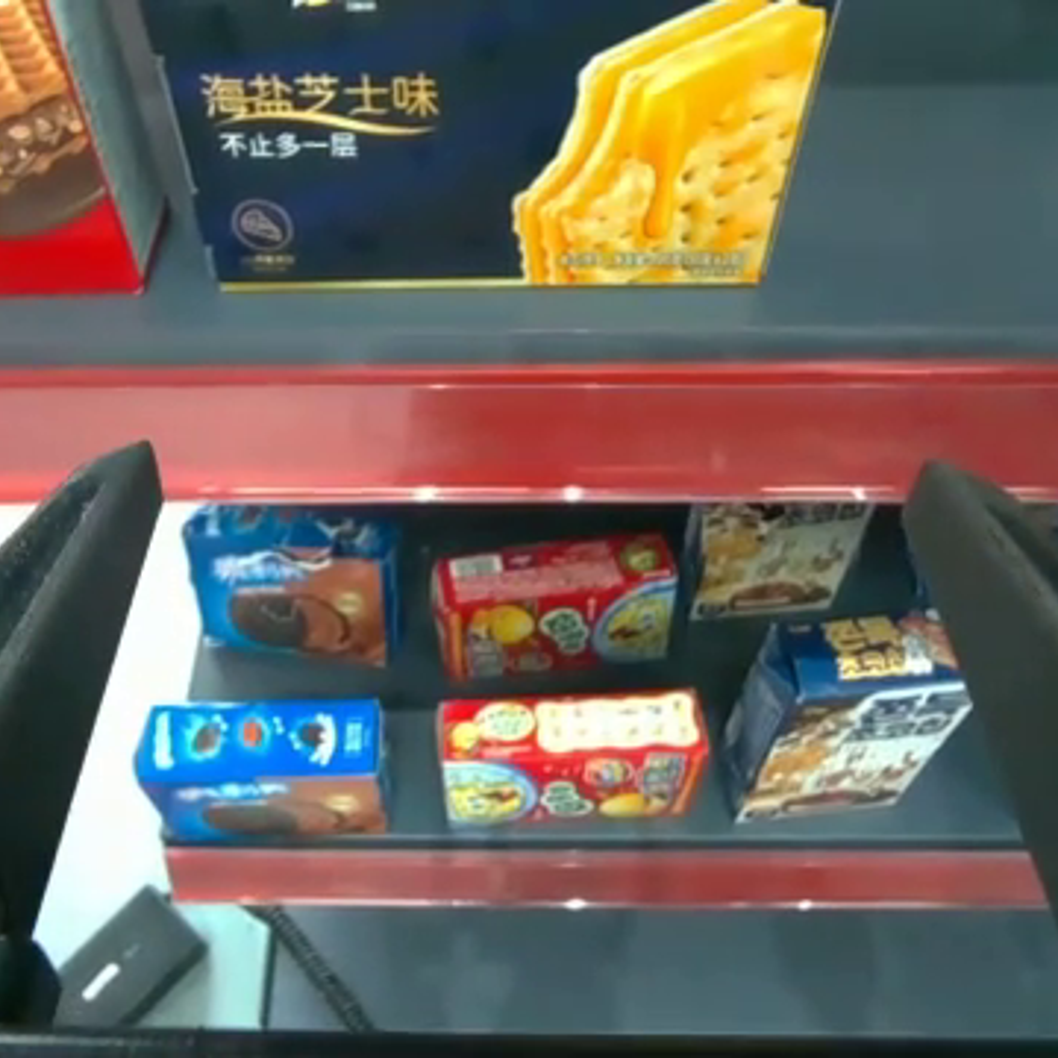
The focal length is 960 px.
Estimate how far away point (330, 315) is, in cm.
26.5
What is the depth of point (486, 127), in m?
0.236
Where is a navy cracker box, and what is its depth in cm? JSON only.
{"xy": [439, 142], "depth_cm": 23.9}
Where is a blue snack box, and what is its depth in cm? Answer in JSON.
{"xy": [257, 768], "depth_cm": 51.6}
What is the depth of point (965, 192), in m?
0.301
